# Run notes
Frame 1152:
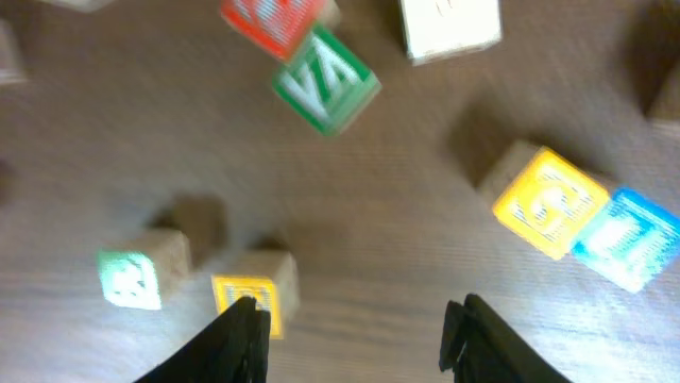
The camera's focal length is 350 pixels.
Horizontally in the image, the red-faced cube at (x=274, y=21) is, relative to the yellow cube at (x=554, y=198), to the left.
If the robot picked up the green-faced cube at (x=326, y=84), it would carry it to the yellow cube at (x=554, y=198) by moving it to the right in the frame.
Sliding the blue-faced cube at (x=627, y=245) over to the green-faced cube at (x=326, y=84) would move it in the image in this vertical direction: up.
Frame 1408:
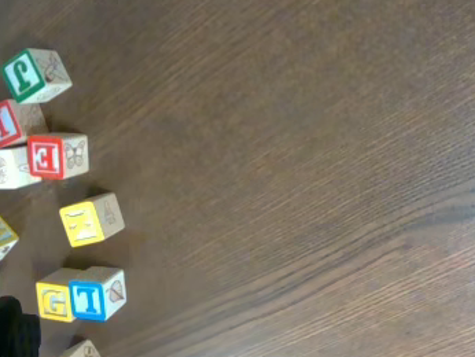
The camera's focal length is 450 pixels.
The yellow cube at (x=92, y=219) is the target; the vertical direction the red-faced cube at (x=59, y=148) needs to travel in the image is down.
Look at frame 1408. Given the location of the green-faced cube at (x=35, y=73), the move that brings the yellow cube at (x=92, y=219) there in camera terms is 0.038 m to the left, 0.104 m up and 0.008 m back.
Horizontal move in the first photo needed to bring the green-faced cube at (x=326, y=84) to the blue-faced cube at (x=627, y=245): right.
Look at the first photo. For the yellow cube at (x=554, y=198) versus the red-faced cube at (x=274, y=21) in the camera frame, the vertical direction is down.
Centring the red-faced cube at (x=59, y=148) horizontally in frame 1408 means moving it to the right.
